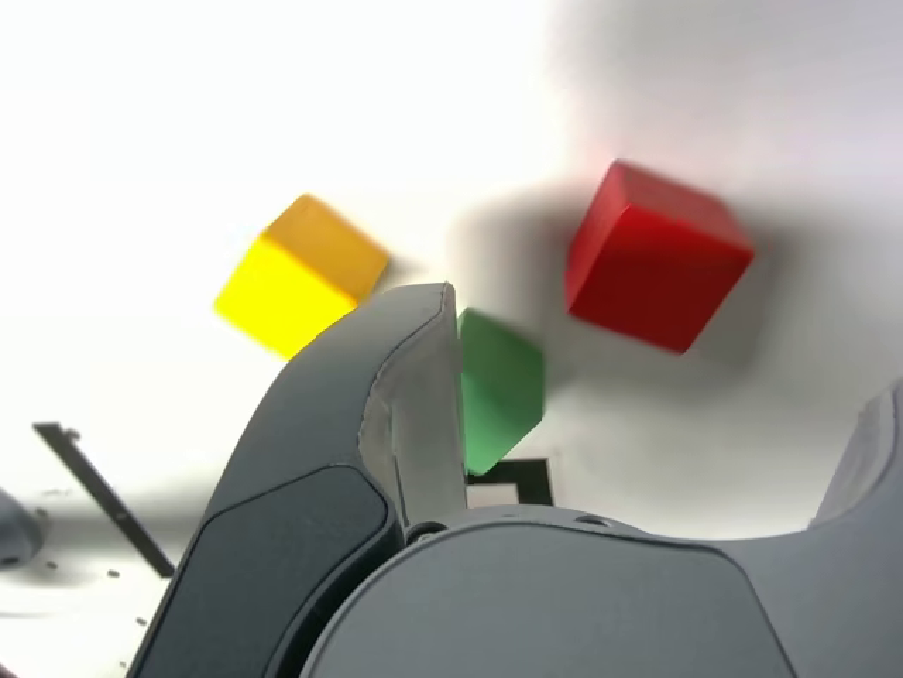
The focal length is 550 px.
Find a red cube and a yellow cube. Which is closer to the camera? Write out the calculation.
Red cube: at (659, 250), depth ≈ 15.7 cm
Yellow cube: at (312, 267), depth ≈ 18.0 cm
Depths: 15.7 < 18.0
Closer to the camera: red cube
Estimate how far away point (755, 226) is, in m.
0.186
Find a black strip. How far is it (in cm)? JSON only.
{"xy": [54, 437], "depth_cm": 31.7}
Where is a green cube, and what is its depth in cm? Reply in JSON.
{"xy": [502, 375], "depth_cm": 20.4}
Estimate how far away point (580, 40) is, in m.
0.164
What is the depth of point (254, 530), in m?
0.068
